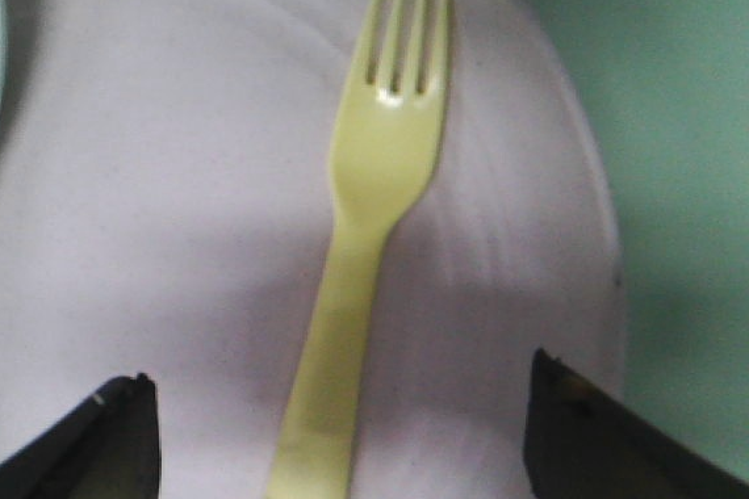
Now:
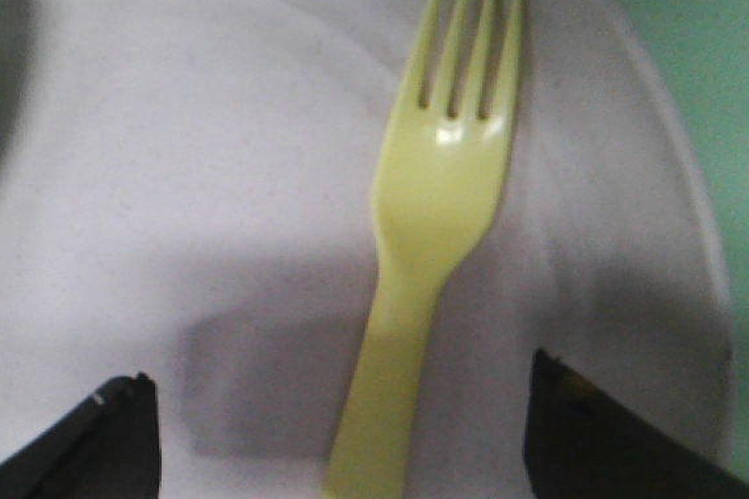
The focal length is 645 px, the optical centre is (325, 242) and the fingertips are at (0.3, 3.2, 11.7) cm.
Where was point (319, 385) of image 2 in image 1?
[284, 327]
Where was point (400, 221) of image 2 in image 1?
[352, 181]
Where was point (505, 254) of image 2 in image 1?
[440, 207]
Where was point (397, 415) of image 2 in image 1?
[350, 347]
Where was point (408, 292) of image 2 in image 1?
[358, 243]
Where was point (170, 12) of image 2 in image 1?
[152, 0]
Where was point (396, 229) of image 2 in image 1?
[348, 188]
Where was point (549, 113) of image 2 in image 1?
[475, 88]
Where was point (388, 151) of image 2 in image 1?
[341, 121]
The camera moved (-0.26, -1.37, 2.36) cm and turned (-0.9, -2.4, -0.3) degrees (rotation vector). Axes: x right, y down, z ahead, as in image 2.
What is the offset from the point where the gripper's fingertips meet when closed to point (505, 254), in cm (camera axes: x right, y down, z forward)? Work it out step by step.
Same point in image 1: (440, 207)
Lens distortion: small
Corrected for the turn = (440, 207) rotated by (0.9, 2.4, 0.3) degrees = (468, 197)
Shift in y = 197 − 254 = -57 px
Pixels from centre = 197 − 242 = -45 px
Depth = (focal length × move down − pixels from centre × move ahead) ÷ shift = (645 × (-1.37) − (-45) × 2.36) ÷ (-57) = (-883.65 − (-106.2)) ÷ (-57) = -777.45 ÷ (-57) = 13.6 cm
Right of the camera = (x − centre x) × depth ÷ focal length = (505 − 325) × 13.6 ÷ 645 = 3.8 cm
Down from the camera = (y − centre y) × depth ÷ focal length = (254 − 242) × 13.6 ÷ 645 = 0.3 cm
From the fingertips = (right, down, depth) − fingertips = (3.8, 0.3, 13.6) − (0.3, 3.2, 11.7) = (3.5, -2.9, 1.9) cm
Between the fingers? no
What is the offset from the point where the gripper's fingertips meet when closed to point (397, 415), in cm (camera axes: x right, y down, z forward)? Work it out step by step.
Same point in image 1: (350, 347)
Lens distortion: small
Corrected for the turn = (350, 347) rotated by (0.9, 2.4, 0.3) degrees = (377, 337)
Shift in y = 337 − 415 = -78 px
Pixels from centre = 337 − 242 = 95 px
Depth = (focal length × move down − pixels from centre × move ahead) ÷ shift = (645 × (-1.37) − 95 × 2.36) ÷ (-78) = (-883.65 − 224.2) ÷ (-78) = -1107.85 ÷ (-78) = 14.2 cm
Right of the camera = (x − centre x) × depth ÷ focal length = (397 − 325) × 14.2 ÷ 645 = 1.6 cm
Down from the camera = (y − centre y) × depth ÷ focal length = (415 − 242) × 14.2 ÷ 645 = 3.8 cm
From the fingertips = (right, down, depth) − fingertips = (1.6, 3.8, 14.2) − (0.3, 3.2, 11.7) = (1.3, 0.6, 2.5) cm
Between the fingers? no
